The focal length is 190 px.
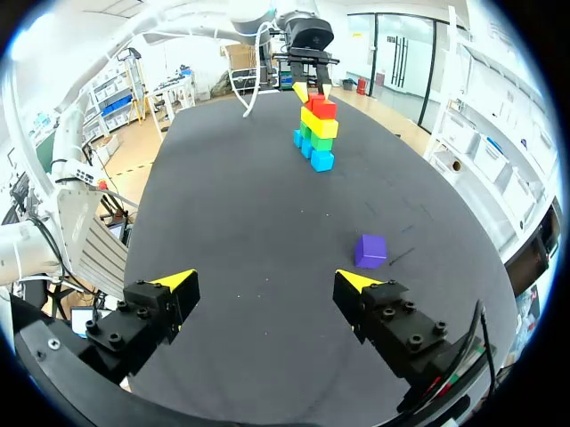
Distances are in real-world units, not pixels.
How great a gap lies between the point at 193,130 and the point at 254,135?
0.205 metres

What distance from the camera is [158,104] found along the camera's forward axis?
2462mm

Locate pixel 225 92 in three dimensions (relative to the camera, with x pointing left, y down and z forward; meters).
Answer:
(1.001, -2.414, 3.310)

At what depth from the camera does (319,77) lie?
11.83 inches

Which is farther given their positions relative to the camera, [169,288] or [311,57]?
[311,57]

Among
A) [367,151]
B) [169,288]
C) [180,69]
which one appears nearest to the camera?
[169,288]

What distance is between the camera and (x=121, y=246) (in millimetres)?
495

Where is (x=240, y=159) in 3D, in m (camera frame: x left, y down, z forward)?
(0.067, -0.096, 0.364)

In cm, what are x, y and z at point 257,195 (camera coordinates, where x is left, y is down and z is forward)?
(2.5, -1.9, 29.5)

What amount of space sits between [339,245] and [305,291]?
75 millimetres

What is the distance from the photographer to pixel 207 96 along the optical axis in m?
3.283

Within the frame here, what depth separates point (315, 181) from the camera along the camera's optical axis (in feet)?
1.023

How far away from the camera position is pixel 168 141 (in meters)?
0.457

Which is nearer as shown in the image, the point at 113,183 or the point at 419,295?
the point at 419,295

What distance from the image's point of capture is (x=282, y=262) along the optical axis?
0.216 m

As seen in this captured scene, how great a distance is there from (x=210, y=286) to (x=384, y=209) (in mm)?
273

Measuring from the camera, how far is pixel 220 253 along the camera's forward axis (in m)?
0.227

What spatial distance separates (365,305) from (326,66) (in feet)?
1.319

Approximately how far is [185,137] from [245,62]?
127.12 inches

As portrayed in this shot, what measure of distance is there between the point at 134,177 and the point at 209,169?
1855mm

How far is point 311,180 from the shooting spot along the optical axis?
31.4 cm

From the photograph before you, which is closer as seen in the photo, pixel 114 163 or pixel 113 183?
pixel 113 183

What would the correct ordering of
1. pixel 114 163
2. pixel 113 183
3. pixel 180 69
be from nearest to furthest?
pixel 113 183 < pixel 114 163 < pixel 180 69
